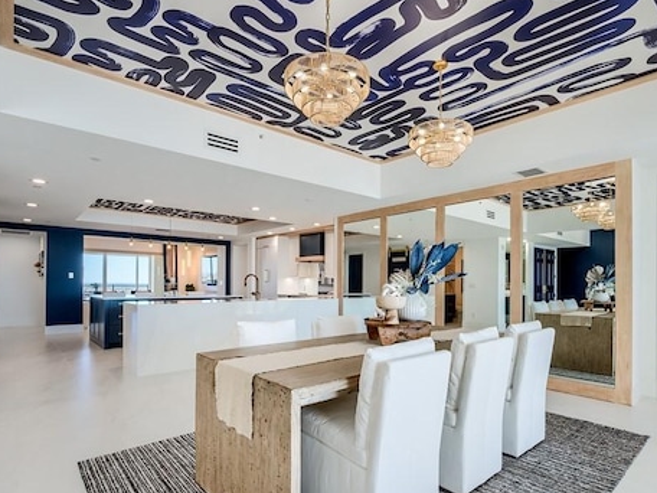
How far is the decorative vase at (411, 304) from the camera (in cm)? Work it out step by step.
Endpoints: (416, 290), (416, 321)
Physical span ≈ 23.1 cm
Apparent span = 321 - 290 = 31 px
Focal length ≈ 390 px
Depth = focal length × physical span / apparent span = 390 × 23.1 / 31 = 290.6 cm
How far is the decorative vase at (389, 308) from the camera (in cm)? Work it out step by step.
Endpoints: (391, 295), (391, 325)
Physical span ≈ 21.1 cm
Apparent span = 325 - 295 = 30 px
Depth = focal length × physical span / apparent span = 390 × 21.1 / 30 = 274.3 cm
